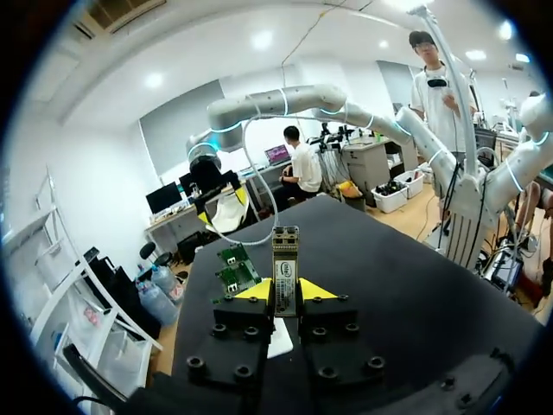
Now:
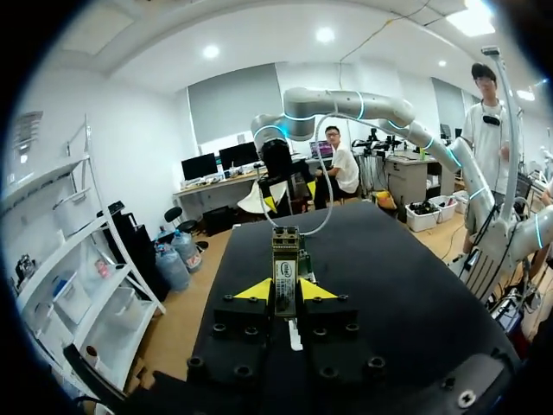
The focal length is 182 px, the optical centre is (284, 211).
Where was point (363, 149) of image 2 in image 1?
[318, 145]
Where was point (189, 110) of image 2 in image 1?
[144, 142]
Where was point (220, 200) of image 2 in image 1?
[190, 227]
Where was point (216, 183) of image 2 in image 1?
[182, 211]
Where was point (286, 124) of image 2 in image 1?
[215, 139]
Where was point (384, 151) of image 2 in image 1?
[339, 142]
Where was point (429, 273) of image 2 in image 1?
[394, 252]
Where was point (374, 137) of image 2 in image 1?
[326, 131]
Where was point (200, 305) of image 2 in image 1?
hidden
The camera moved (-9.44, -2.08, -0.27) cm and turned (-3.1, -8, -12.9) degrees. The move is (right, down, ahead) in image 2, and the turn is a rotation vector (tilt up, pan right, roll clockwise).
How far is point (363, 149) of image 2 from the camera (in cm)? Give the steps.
Match in image 1: (318, 145)
Lens distortion: too large to triangulate
Estimated depth: about 250.9 cm
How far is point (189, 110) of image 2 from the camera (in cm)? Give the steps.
Match in image 1: (144, 142)
Lens distortion: too large to triangulate
Estimated depth: about 270.8 cm
